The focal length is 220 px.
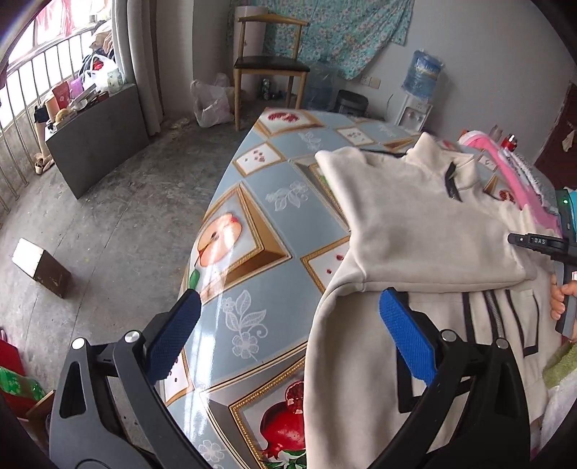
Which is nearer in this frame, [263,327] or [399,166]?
[263,327]

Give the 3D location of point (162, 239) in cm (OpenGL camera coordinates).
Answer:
(-47.6, -3.4, -72.7)

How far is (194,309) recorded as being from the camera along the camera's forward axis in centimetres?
9.9

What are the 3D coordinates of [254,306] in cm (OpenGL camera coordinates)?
(-3.1, -6.7, -18.3)

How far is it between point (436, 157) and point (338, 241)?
0.904 feet

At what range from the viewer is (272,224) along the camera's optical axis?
238mm

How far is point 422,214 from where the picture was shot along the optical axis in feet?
0.887

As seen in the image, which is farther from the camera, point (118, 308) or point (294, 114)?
point (118, 308)

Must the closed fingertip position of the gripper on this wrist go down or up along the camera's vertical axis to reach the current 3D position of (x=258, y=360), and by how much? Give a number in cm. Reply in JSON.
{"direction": "down", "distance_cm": 7.0}

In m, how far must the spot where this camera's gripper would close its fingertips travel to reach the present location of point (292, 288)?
0.069

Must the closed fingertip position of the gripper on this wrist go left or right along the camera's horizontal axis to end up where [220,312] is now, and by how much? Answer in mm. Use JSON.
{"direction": "left", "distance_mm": 61}

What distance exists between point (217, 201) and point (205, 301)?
5.53 inches

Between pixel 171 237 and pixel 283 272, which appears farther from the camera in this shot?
pixel 171 237

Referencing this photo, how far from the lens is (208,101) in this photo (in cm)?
115.0

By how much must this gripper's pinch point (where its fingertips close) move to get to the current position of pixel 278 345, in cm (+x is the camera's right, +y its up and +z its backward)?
(-0.9, -5.9, -3.3)

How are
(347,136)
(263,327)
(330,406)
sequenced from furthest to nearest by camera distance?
(347,136) > (263,327) > (330,406)

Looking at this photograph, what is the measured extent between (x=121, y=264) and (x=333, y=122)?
824 mm

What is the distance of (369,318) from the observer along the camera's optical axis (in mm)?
181

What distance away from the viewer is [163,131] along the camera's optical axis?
1.143 metres

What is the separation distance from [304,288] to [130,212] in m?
0.914

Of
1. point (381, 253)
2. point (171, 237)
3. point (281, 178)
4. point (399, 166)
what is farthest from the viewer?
point (171, 237)

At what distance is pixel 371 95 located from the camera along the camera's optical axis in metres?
1.536

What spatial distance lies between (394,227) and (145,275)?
0.755 meters

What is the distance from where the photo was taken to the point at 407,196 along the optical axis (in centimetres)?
28.5

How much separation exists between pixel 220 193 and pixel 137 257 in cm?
61.1

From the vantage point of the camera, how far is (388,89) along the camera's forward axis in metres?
1.466

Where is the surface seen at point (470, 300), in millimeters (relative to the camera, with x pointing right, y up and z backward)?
(221, -87, -196)
